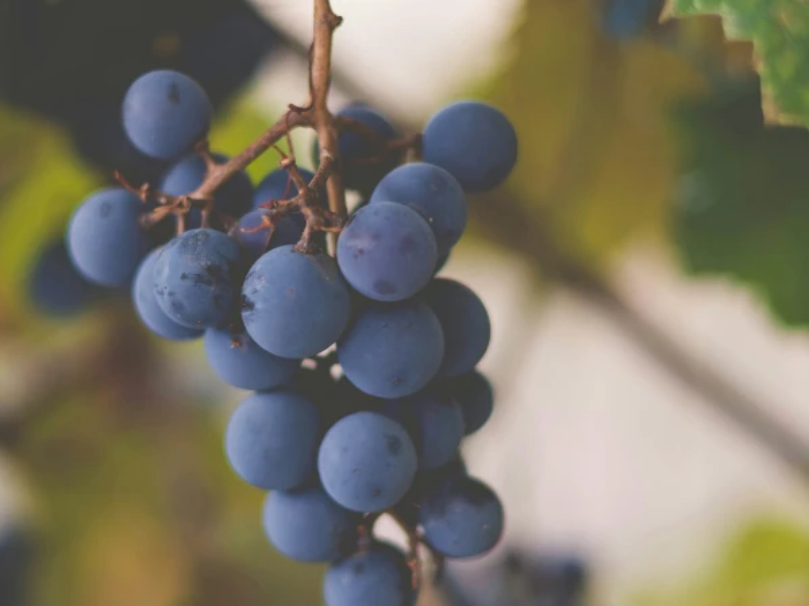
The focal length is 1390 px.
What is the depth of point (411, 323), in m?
0.184
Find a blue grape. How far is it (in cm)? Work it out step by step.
Pixel: (295, 303)
Edges: (277, 247), (311, 355)
Span in pixels = √((311 - 277)² + (355 - 247)²) = 113 px
Actual span ≈ 1.5 cm
Depth = focal length · actual span / span in pixels = 1390 · 1.5 / 113 = 18.5 cm
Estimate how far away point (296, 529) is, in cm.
20.1
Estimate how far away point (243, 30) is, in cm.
26.1
